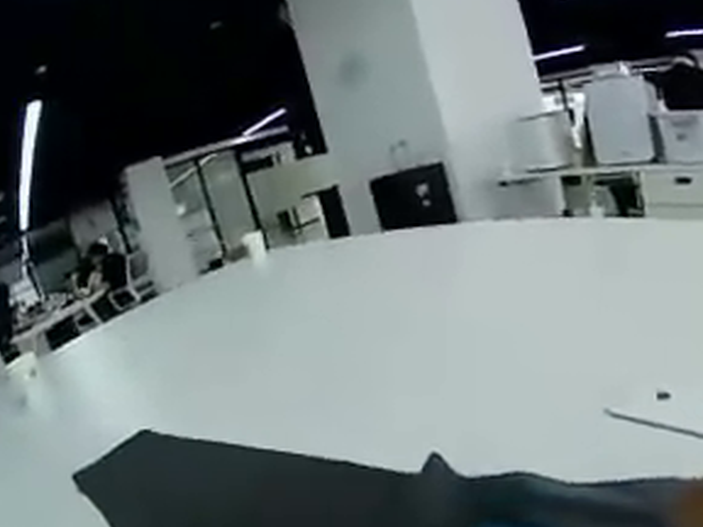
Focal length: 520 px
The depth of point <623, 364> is 1.0 ft.
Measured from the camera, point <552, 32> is 16.5 ft away.
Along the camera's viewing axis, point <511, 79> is 8.9 ft out.
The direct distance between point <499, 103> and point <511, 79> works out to 0.7 ft.
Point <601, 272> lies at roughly 1.7 ft from the camera.
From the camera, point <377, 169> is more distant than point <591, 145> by 2.8 ft.
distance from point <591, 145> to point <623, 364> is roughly 6.9 ft
